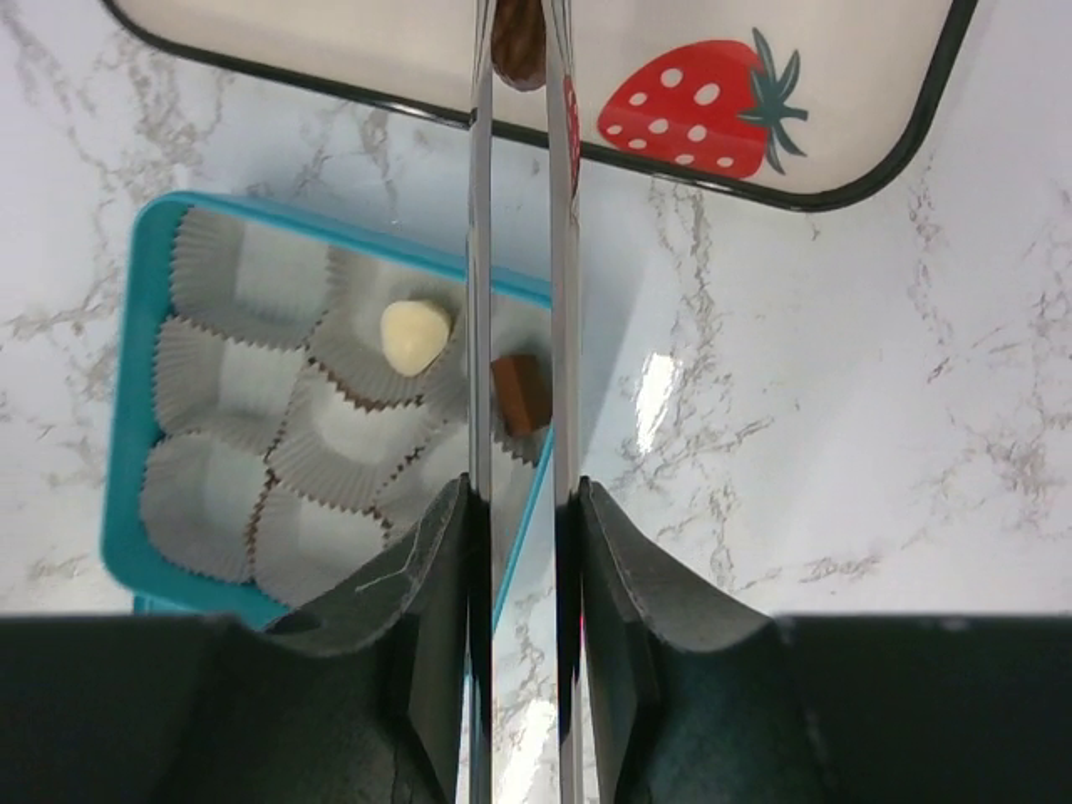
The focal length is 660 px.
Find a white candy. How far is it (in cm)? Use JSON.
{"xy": [414, 327], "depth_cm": 29.3}
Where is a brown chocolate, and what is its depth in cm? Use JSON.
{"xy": [523, 394], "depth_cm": 28.9}
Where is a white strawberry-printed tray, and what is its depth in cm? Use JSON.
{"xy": [776, 101], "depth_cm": 27.2}
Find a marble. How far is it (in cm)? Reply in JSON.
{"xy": [828, 397], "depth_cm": 30.6}
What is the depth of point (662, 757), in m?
0.06
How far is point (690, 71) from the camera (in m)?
0.27
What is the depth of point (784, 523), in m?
0.32
